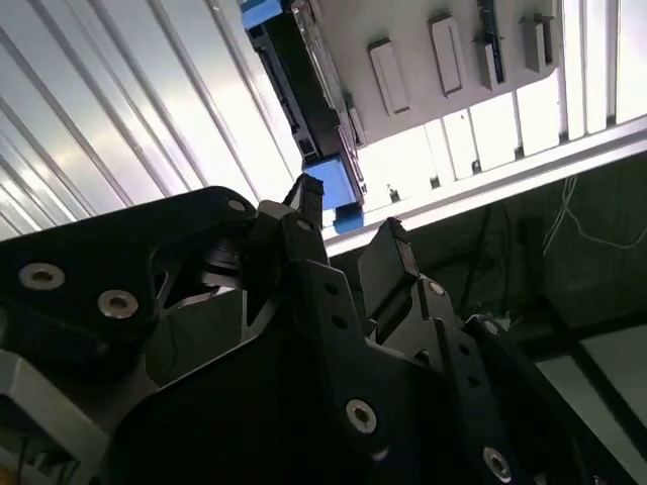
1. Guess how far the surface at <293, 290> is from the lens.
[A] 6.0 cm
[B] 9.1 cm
B
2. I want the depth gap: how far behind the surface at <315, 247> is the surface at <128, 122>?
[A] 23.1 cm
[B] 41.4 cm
A
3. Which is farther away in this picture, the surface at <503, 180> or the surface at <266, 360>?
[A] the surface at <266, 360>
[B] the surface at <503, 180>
B
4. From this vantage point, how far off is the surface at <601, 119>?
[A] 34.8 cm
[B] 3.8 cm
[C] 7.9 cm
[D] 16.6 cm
A
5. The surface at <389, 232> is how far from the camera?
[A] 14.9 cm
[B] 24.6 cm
A
